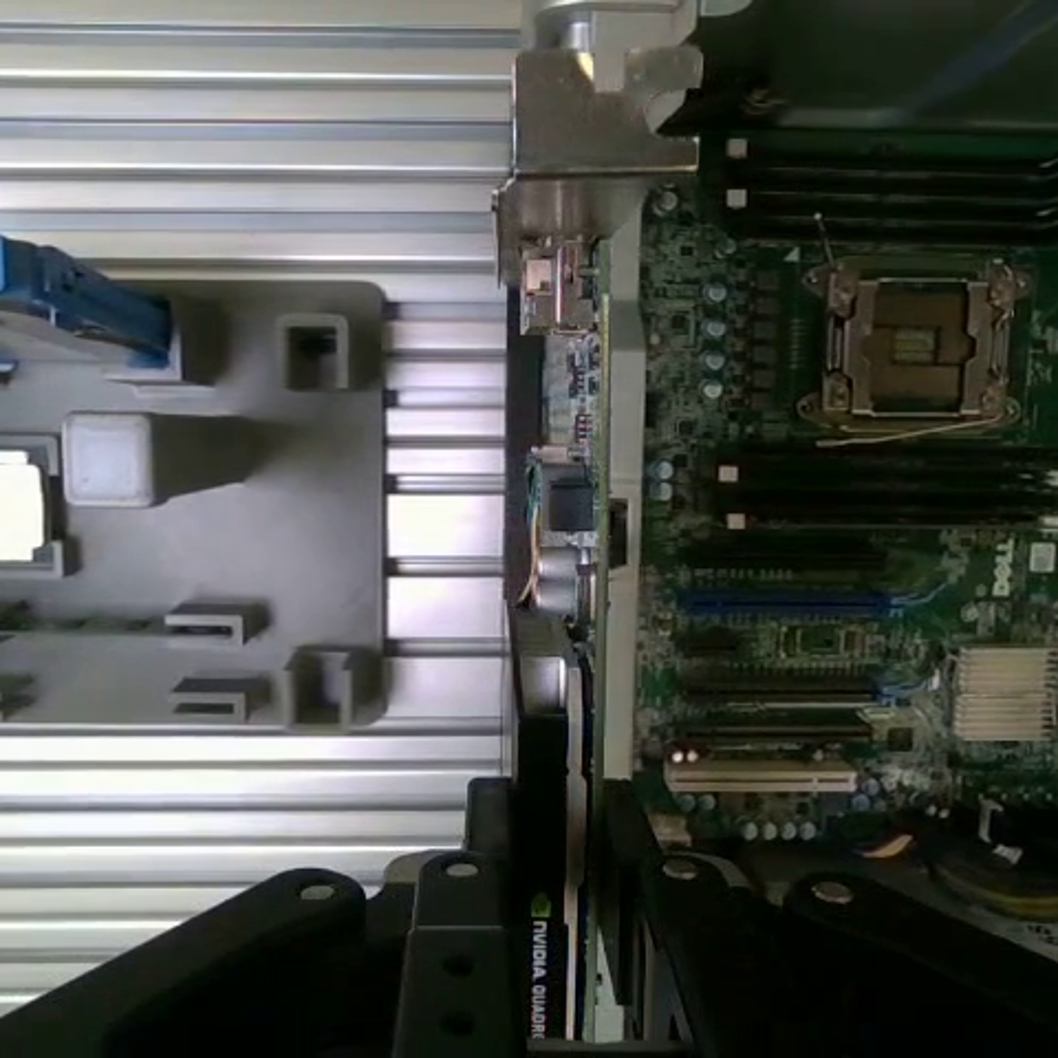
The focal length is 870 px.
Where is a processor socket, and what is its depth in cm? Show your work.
Location: (918, 329)
Edge pixels: (828, 341), (1009, 350)
Apparent span = √((1009 - 828)² + (350 - 341)²) = 181 px
True span ≈ 8.1 cm
Distance from the camera = focal length · true span / apparent span = 870 · 8.1 / 181 = 38.9 cm
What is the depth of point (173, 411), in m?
0.39
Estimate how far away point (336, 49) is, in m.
0.38
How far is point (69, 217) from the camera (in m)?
0.39
